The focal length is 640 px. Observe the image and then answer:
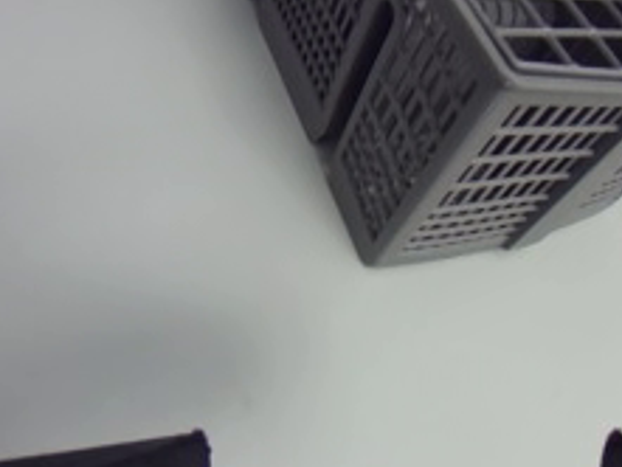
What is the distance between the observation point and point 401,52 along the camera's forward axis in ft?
0.646

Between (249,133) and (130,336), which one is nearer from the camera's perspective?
(130,336)

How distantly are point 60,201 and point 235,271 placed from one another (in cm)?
7.5

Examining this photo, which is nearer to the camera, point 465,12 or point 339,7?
point 465,12

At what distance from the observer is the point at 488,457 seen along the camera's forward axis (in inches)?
8.83

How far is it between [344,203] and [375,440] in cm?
9.4

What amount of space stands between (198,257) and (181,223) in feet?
0.052

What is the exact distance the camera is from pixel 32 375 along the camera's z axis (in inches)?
7.99

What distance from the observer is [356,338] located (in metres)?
0.237

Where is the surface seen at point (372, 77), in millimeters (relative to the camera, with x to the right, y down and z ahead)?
(20, -54, 215)

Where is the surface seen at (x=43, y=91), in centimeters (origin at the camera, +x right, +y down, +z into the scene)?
(-11.9, -6.3, 26.2)

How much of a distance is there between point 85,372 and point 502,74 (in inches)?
6.40

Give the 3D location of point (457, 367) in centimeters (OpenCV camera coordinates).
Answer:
(5.6, 5.2, 24.0)

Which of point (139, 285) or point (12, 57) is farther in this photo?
point (12, 57)

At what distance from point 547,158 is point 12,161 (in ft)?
0.673

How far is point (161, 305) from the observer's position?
227 mm

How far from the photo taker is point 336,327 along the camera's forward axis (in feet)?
0.780

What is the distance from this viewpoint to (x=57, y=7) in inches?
11.30

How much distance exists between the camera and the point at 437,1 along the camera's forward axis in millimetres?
170

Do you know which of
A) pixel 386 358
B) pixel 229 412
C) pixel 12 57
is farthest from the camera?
pixel 12 57

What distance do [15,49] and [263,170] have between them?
0.135m

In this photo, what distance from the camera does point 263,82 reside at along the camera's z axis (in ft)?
0.950

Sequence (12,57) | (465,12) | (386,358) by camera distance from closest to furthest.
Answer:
(465,12) → (386,358) → (12,57)
